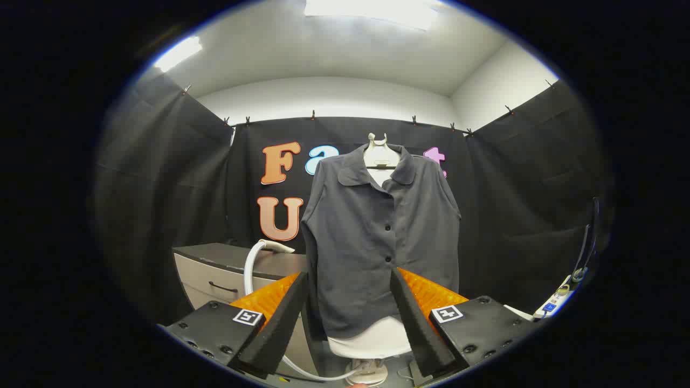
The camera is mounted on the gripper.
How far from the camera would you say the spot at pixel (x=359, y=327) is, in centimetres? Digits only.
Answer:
40.0
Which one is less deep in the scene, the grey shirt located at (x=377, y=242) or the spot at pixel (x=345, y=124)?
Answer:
grey shirt located at (x=377, y=242)
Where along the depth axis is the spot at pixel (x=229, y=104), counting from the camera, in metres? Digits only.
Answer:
1.638
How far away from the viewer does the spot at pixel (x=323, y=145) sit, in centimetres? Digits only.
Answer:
121.0
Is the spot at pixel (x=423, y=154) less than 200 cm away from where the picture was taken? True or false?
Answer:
True
